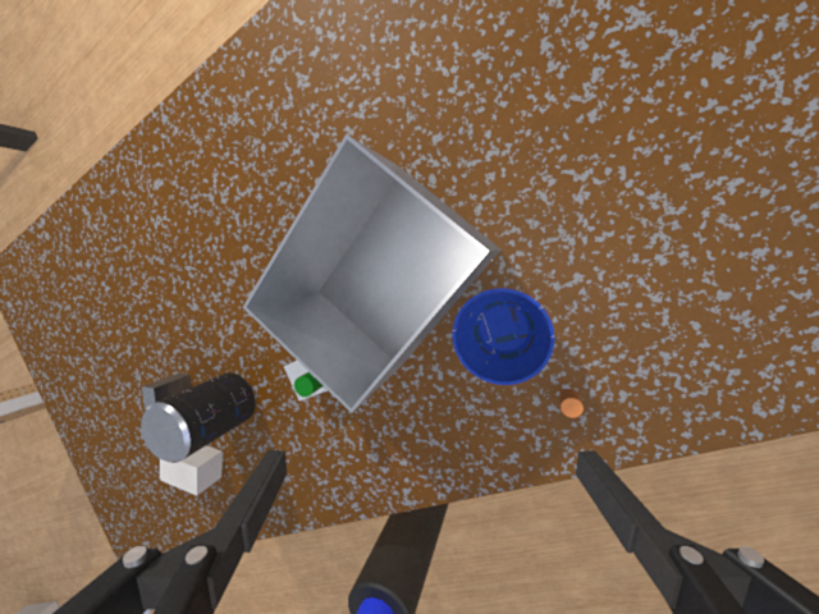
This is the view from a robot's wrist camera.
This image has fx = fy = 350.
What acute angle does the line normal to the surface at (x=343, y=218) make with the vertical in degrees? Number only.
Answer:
90
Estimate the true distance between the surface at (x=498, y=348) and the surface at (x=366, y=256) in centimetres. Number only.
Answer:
18
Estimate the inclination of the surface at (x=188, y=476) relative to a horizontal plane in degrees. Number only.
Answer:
0
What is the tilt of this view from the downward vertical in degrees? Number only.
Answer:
21
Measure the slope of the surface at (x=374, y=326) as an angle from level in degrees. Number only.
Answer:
0
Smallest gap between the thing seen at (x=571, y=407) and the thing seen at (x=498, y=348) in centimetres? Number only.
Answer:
4
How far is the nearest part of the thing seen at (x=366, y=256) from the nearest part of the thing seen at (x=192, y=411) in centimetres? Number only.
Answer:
17
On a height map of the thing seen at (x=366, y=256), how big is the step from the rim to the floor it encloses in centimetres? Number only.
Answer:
12
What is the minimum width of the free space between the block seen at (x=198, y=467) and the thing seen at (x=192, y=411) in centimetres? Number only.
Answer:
6
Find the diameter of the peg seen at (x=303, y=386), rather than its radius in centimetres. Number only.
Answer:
2
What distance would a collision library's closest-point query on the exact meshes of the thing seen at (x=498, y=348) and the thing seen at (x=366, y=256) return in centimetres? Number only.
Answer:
1
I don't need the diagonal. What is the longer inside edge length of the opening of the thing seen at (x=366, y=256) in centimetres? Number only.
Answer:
17
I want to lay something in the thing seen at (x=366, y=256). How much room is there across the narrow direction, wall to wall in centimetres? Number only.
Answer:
13
